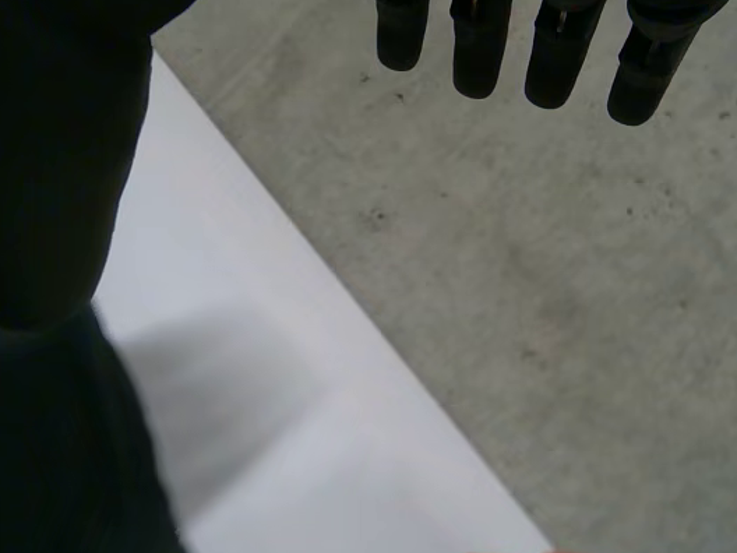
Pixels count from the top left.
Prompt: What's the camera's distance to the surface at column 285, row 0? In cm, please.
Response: 55.6 centimeters

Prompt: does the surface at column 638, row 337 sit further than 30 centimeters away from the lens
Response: yes

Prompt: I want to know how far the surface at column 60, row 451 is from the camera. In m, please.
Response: 0.212 meters

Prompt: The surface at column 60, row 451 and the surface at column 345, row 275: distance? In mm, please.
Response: 389 millimeters

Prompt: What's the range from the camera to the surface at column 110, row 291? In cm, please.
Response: 29.4 centimeters

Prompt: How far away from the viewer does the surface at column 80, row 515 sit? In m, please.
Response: 0.202 meters

